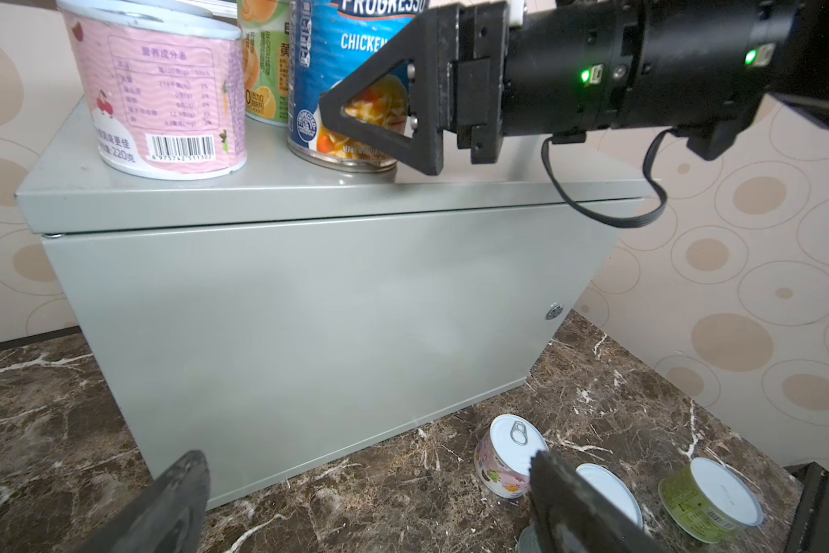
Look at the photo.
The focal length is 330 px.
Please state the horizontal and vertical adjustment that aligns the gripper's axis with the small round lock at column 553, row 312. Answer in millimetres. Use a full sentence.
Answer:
To center the small round lock at column 553, row 312 on the tool axis, the gripper moves 256 mm right and 146 mm down.
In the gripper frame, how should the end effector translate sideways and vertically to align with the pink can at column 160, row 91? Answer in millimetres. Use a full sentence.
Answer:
The sideways and vertical offset from the gripper's axis to the pink can at column 160, row 91 is 91 mm left and 94 mm up.
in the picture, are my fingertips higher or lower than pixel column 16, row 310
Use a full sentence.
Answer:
In the picture, the fingertips appear lower than pixel column 16, row 310.
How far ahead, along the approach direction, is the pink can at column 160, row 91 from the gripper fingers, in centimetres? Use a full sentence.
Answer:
In the pointing direction, the distance still to close between the jaws and the pink can at column 160, row 91 is 10.4 cm.
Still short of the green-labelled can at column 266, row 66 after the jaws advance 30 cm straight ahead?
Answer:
No.
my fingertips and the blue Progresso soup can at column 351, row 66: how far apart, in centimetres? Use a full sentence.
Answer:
Right now, the blue Progresso soup can at column 351, row 66 is 18.6 cm from the gripper tips.
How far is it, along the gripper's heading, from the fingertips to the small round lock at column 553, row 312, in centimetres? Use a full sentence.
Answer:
Moving straight along its axis, the tool tip reaches the level of the small round lock at column 553, row 312 after 31.7 cm.
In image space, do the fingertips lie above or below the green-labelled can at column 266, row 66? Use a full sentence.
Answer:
The fingertips appear below the green-labelled can at column 266, row 66 in the picture.
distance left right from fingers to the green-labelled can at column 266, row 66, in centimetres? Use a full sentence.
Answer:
In the left-right direction, the green-labelled can at column 266, row 66 is displaced from the claw by 7.5 cm left.
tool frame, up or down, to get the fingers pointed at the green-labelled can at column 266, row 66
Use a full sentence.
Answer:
In the tool frame, pointing straight at the green-labelled can at column 266, row 66 requires the gripper to move up.
